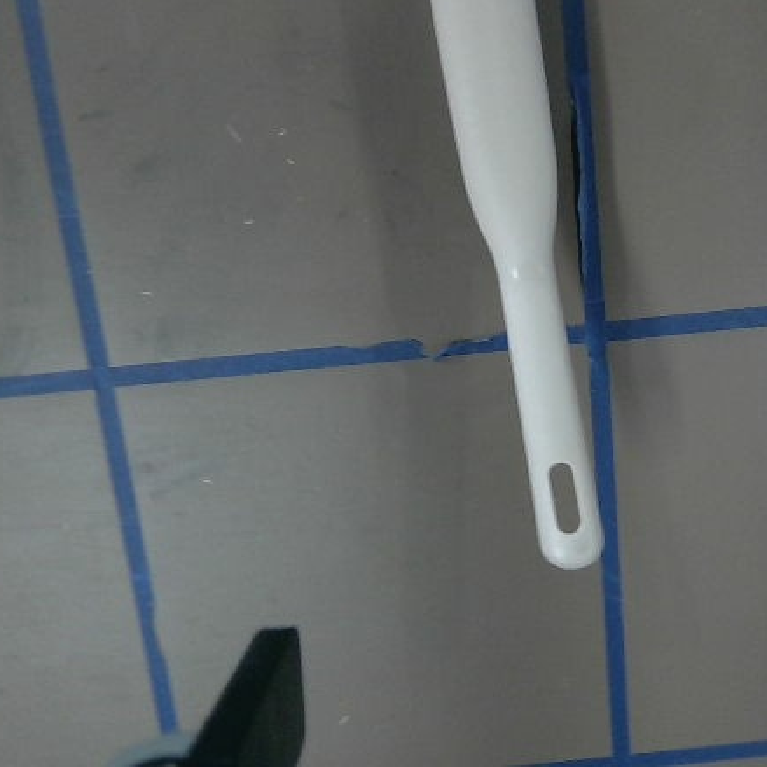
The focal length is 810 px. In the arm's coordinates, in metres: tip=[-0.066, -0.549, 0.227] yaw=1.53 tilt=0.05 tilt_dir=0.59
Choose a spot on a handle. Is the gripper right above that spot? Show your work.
Handle: at (545, 400)
Spot straight below the gripper: (495, 399)
Error right in the picture ≈ 0.017 m
Error up in the picture ≈ 0.015 m
Picture right, in the arm's axes = (cos(yaw), sin(yaw)) = (cos(1.53), sin(1.53)) = (0.041, 0.999)
Picture up, in the arm's axes = (-sin(yaw), cos(yaw)) = (-0.999, 0.041)
Move = error right × picture right + error up × picture up = 0.017 × (0.041, 0.999) + 0.015 × (-0.999, 0.041) = (-0.014, 0.018) m
New position = tip + move = (-0.066, -0.549) + (-0.014, 0.018) = (-0.080, -0.531) m
Distance to move = √((-0.014)² + 0.018²) = 0.023 m
Lined up (within 0.02 m)? 0.023 ≥ 0.02, so no
